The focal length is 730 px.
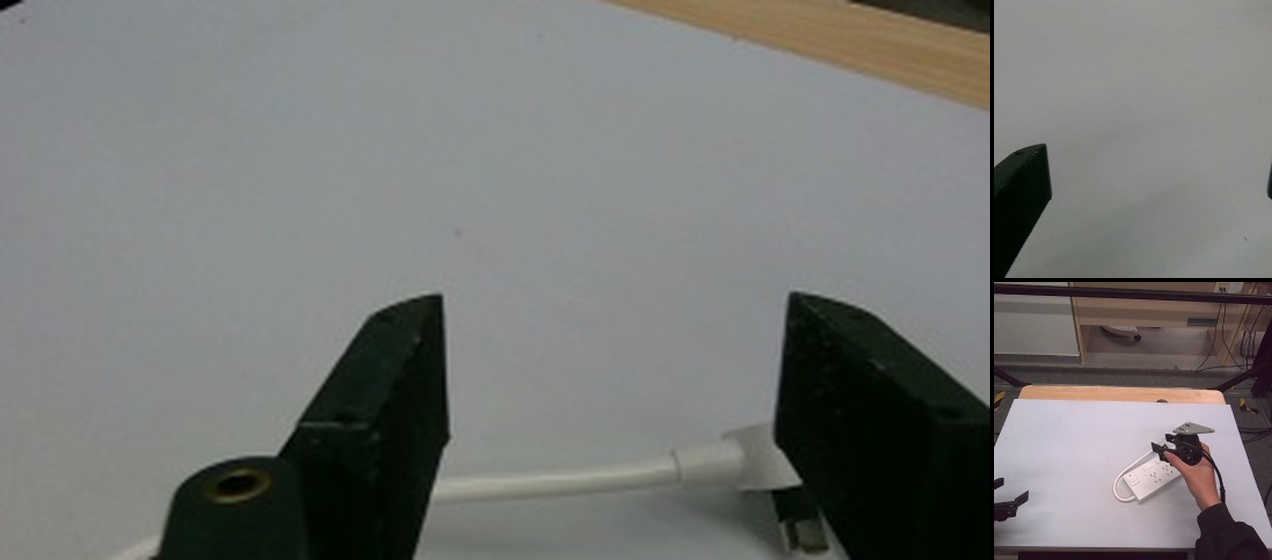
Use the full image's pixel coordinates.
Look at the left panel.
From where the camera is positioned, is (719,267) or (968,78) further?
(968,78)

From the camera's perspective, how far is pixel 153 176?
0.335 meters

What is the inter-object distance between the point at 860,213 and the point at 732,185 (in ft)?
0.157

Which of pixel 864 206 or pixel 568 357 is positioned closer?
pixel 568 357

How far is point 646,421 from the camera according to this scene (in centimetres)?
21.7

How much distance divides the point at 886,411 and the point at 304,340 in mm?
213

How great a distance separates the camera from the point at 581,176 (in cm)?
29.5

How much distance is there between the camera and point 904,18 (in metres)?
0.379

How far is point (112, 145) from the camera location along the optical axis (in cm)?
35.6

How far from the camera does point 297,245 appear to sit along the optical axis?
29.1 centimetres

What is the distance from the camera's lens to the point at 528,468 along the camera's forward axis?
21.2 centimetres

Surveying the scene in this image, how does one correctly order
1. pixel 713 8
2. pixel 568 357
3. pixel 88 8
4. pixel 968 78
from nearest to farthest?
pixel 568 357 → pixel 968 78 → pixel 713 8 → pixel 88 8

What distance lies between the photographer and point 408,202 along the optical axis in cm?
29.9

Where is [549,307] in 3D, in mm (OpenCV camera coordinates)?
(19, 9, 252)

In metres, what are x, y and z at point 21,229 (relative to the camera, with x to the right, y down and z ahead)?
(-0.198, -0.021, 0.322)

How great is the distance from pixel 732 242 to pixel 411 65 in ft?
0.629

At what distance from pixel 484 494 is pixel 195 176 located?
217 millimetres
